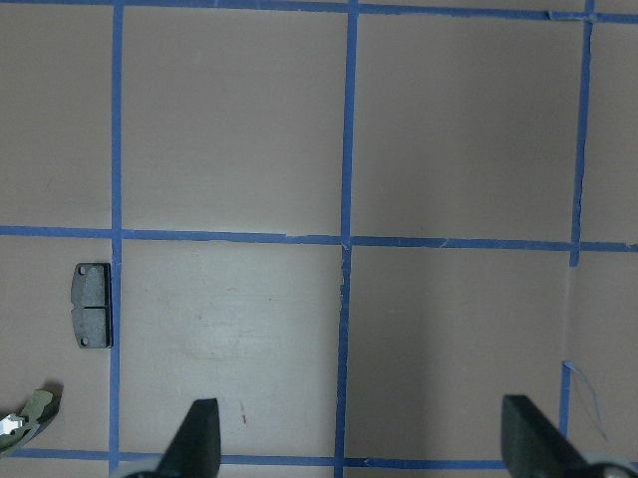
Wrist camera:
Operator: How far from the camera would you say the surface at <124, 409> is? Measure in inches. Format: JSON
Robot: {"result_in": 19.4}
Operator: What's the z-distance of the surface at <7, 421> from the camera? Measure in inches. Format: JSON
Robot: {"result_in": 18.5}
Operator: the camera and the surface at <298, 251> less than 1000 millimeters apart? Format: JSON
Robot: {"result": true}
